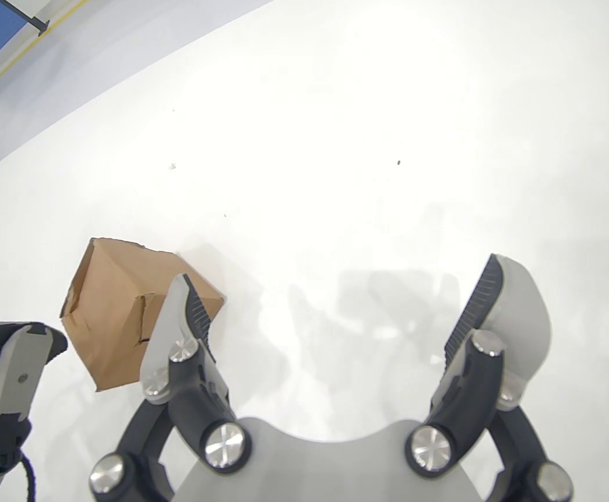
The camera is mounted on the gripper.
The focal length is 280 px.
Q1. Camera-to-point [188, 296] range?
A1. 10.3 centimeters.

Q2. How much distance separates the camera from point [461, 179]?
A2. 20.1 centimeters.

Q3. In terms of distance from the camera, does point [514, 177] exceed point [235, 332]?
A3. No.

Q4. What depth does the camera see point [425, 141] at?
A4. 21.9 centimeters.

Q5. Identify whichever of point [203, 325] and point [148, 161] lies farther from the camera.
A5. Point [148, 161].

